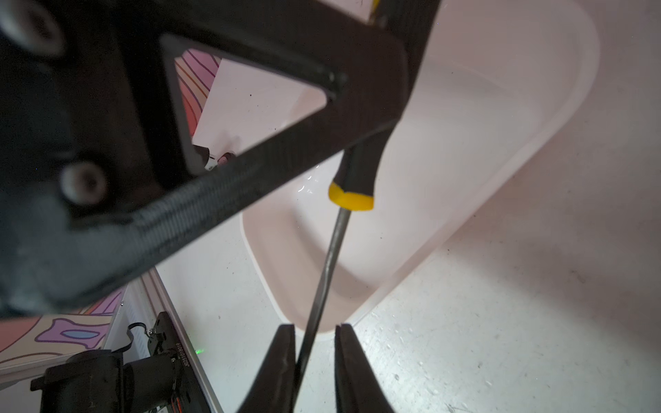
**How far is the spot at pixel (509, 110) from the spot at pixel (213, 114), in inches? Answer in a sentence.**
The actual distance between the spot at pixel (509, 110) and the spot at pixel (213, 114) is close to 17.9 in.

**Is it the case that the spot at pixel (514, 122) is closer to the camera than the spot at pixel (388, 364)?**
Yep

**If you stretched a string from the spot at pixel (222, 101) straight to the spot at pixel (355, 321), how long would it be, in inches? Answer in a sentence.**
The actual distance between the spot at pixel (222, 101) and the spot at pixel (355, 321) is close to 17.3 in.

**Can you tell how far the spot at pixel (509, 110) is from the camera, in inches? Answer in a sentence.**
The photo places the spot at pixel (509, 110) at a depth of 6.7 in.

